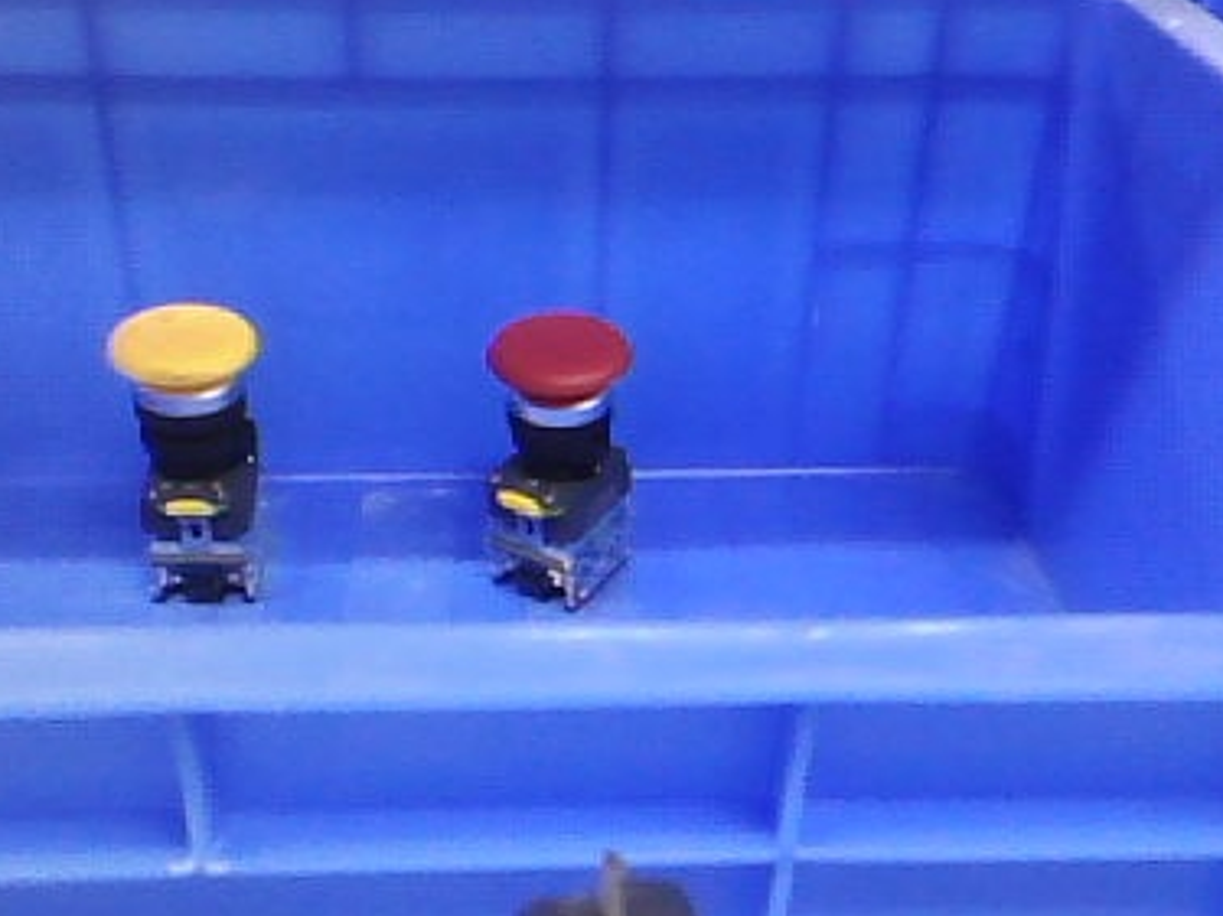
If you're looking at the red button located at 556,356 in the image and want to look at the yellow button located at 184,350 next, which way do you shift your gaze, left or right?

Left

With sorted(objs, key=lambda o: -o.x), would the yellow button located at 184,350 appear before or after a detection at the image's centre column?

After

